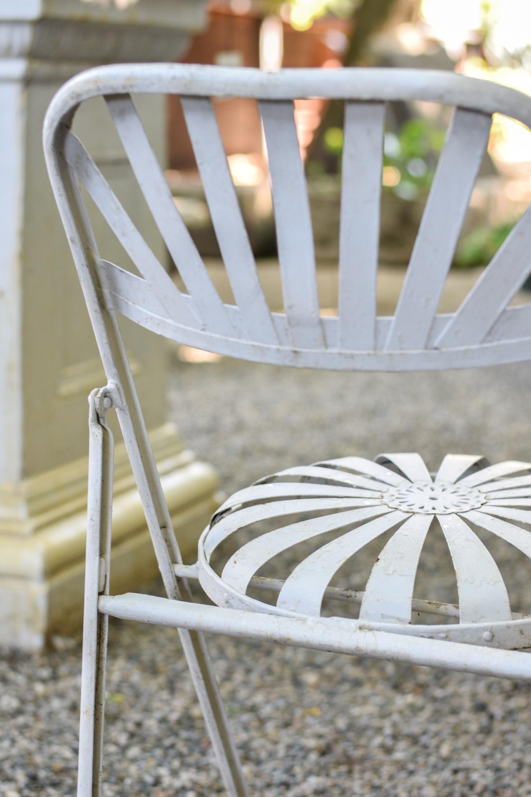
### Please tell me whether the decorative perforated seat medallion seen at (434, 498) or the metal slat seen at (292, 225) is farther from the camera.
The decorative perforated seat medallion

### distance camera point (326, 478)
Approximately 49 inches

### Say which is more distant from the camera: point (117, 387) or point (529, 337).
Point (117, 387)

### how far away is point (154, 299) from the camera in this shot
Approximately 43 inches

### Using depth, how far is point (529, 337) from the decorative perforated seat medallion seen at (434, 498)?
Approximately 10 inches

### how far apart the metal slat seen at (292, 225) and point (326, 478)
Approximately 13 inches

